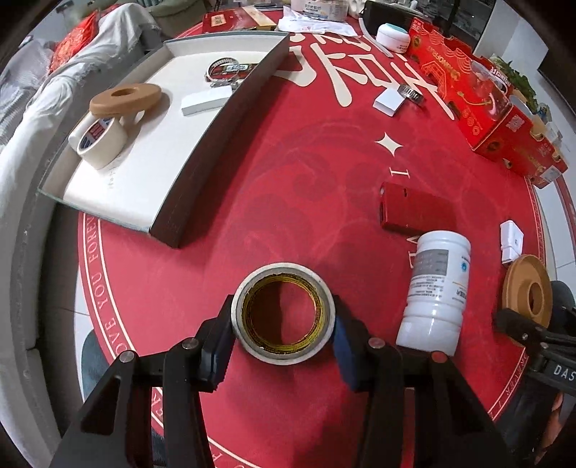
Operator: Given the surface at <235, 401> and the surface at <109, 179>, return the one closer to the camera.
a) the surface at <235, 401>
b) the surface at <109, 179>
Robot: a) the surface at <235, 401>
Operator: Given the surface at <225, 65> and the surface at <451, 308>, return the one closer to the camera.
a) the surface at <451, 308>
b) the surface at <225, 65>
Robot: a) the surface at <451, 308>
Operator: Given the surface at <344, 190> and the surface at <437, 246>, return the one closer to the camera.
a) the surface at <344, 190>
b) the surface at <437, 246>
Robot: b) the surface at <437, 246>
